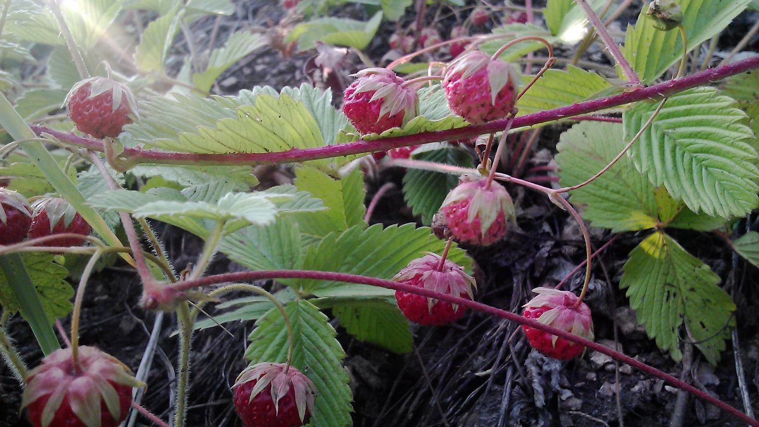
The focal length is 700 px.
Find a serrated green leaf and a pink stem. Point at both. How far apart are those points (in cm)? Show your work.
Serrated green leaf: at (372, 255), depth ≈ 13.7 cm
Pink stem: at (471, 306), depth ≈ 10.8 cm
Offset in the image plane ≈ 1.6 cm
Depth offset = 13.7 - 10.8 = 2.9 cm
Distance = √(offset in the image plane² + depth offset²) = √(1.6² + 2.9²) = 3.3 cm
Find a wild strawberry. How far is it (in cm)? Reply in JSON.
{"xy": [475, 212], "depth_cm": 11.0}
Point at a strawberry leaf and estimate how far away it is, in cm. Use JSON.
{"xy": [677, 297], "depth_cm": 14.4}
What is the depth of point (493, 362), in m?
0.146
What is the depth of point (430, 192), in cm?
17.0
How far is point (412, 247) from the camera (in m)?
0.138
